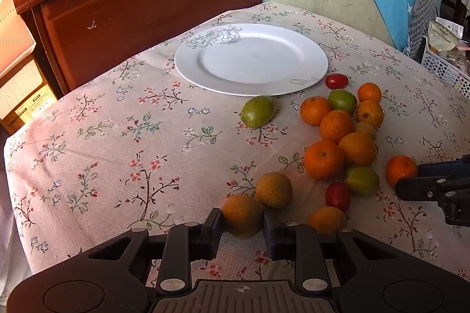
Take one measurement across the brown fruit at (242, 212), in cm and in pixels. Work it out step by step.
Physical size ≈ 2.9 cm
Endpoints: (242, 194), (242, 239)
Size in pixels = 239 - 194 = 45 px
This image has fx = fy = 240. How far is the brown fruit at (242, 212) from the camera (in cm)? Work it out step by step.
Distance = focal length * physical size / size in pixels = 240 * 2.9 / 45 = 15.5 cm
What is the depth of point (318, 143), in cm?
19.1
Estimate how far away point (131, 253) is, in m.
0.073
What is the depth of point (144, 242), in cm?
8.6
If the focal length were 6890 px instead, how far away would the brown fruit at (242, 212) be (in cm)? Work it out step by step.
Distance = focal length * physical size / size in pixels = 6890 * 2.9 / 45 = 444.0 cm
